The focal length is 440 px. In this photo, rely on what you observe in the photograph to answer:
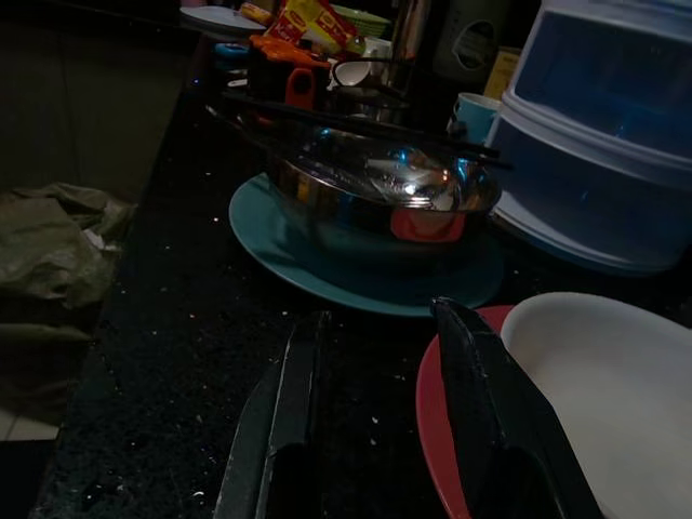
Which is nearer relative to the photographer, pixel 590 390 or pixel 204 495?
pixel 204 495

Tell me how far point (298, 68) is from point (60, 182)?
2.418 feet

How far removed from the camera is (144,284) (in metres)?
0.285

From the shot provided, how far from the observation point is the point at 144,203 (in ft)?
1.190

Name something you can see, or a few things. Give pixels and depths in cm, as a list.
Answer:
- white bowl (617,400): 23.9 cm

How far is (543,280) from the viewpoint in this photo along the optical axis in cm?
39.5

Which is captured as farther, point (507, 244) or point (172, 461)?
point (507, 244)

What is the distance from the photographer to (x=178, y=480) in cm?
18.5

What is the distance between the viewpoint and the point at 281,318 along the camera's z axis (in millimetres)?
282

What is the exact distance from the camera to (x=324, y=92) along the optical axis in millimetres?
566

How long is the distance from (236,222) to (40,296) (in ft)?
2.477

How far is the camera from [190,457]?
0.194 meters

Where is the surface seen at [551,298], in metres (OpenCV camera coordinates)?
(0.112, 0.026, 0.237)

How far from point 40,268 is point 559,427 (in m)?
0.997

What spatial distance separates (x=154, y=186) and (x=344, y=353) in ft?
0.789

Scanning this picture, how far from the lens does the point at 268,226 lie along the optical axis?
32.4cm

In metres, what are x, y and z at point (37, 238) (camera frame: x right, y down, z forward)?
(-0.609, -0.026, 0.854)

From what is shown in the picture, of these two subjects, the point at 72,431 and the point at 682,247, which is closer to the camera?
the point at 72,431
